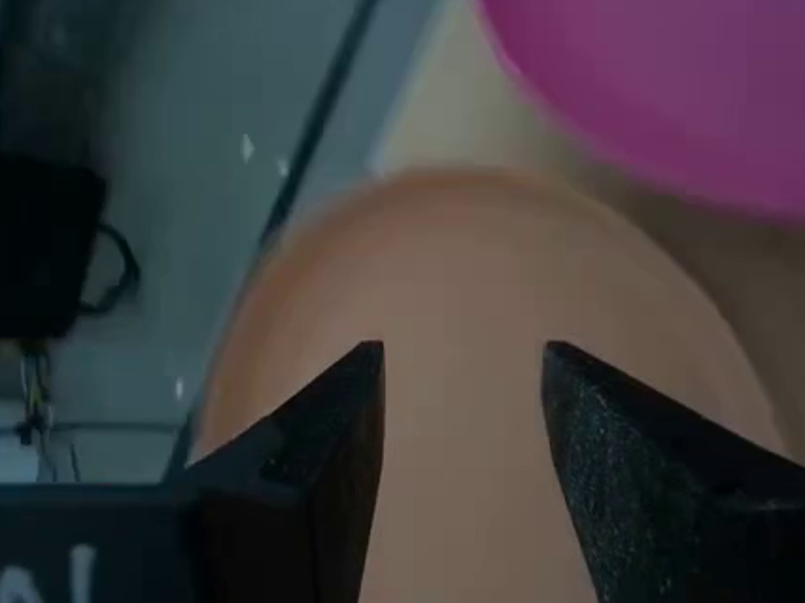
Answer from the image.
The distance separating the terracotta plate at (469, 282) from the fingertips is 7.7 cm.
